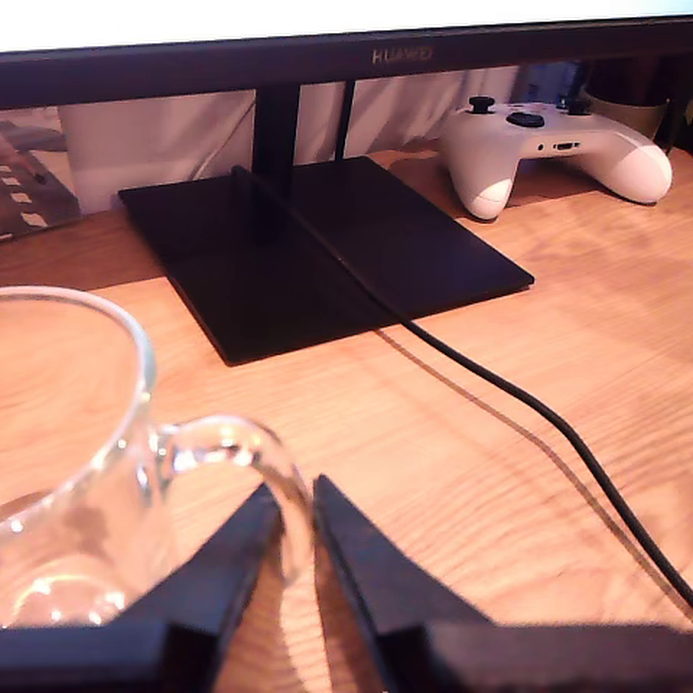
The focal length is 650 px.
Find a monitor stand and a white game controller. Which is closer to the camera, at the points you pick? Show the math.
Monitor stand: at (267, 295), depth ≈ 33.1 cm
White game controller: at (485, 137), depth ≈ 42.9 cm
Comparison: 33.1 < 42.9
Closer: monitor stand
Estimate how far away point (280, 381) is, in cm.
28.7
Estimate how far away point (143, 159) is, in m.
0.412
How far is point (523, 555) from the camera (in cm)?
22.2
